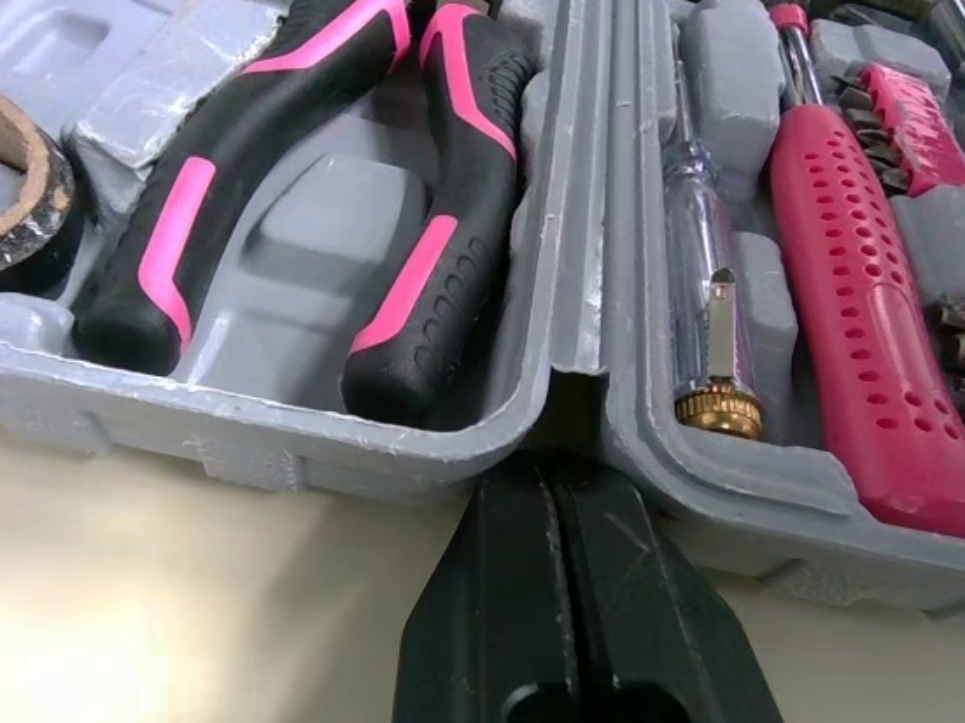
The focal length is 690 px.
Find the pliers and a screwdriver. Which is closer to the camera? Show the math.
Pliers: at (342, 37), depth ≈ 12.1 cm
Screwdriver: at (906, 452), depth ≈ 9.4 cm
Comparison: 9.4 < 12.1
Closer: screwdriver
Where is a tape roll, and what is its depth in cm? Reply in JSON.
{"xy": [23, 251], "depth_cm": 8.8}
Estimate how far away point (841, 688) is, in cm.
8.9
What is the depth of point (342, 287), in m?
0.11
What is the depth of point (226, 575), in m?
0.09
